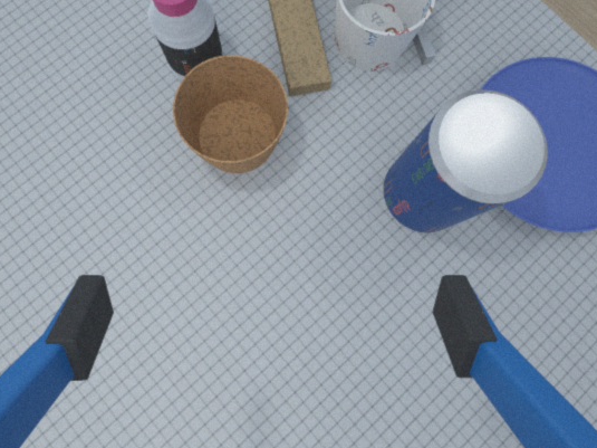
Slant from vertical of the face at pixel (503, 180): 90 degrees
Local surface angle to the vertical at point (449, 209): 0 degrees
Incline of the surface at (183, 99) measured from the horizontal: 83 degrees
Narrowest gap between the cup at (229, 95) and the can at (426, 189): 0.084 m
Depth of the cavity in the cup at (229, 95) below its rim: 0.055 m
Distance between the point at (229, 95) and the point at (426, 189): 0.179 m
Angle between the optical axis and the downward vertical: 9 degrees
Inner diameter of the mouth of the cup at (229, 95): 0.077 m
